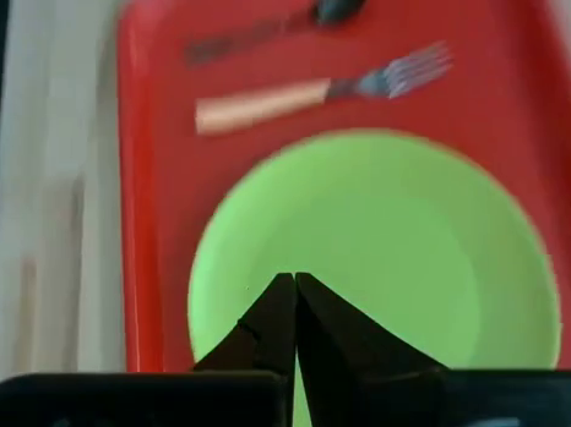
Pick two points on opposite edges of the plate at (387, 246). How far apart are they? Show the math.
Real span ≈ 24.3 cm
Opposite edges: (199, 243), (545, 253)
Span in pixels = √((545 - 199)² + (253 - 243)²) = 346 px
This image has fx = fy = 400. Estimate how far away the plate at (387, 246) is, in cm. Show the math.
Distance = focal length × real span / span in pixels = 400 × 24.3 / 346 = 28.1 cm
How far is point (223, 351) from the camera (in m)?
0.063
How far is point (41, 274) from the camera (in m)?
0.351
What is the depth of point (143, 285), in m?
0.317
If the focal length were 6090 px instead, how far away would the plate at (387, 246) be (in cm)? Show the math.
Distance = focal length × real span / span in pixels = 6090 × 24.3 / 346 = 427.7 cm
